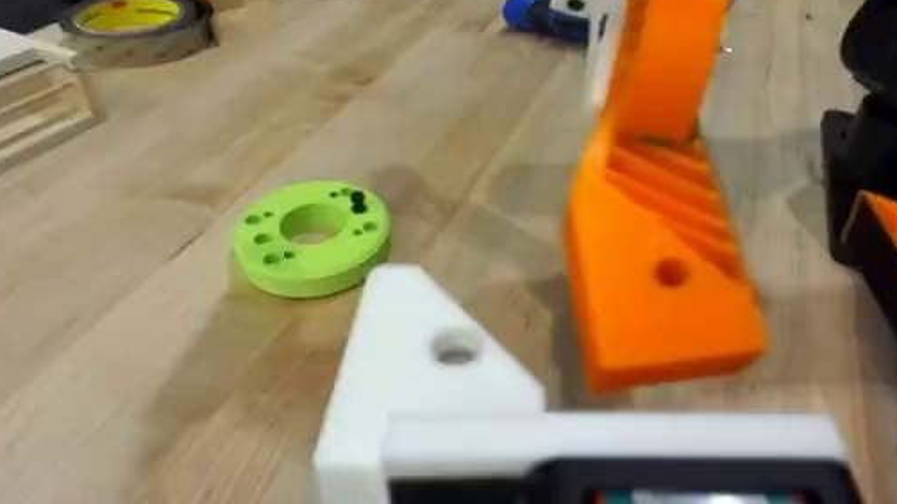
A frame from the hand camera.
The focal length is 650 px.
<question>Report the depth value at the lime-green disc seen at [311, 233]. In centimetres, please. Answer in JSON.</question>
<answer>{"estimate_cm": 40.4}</answer>
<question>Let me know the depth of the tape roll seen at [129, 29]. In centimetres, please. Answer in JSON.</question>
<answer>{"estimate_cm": 57.5}</answer>
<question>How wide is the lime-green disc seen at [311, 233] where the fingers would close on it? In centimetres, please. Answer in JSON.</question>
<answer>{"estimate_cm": 8.5}</answer>
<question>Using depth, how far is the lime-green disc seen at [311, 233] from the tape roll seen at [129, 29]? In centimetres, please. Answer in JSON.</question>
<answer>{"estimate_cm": 32.8}</answer>
